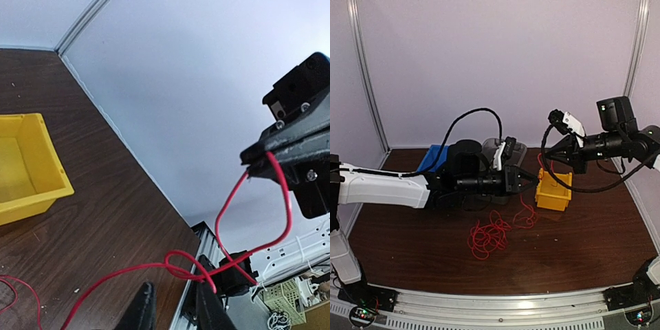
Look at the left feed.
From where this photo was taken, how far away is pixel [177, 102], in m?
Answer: 0.590 meters
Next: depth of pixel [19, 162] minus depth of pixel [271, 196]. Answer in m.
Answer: -0.262 meters
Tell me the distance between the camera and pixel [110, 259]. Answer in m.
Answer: 0.368 meters
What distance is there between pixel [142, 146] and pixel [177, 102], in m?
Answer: 0.164 meters
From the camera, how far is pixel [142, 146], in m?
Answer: 0.661 meters
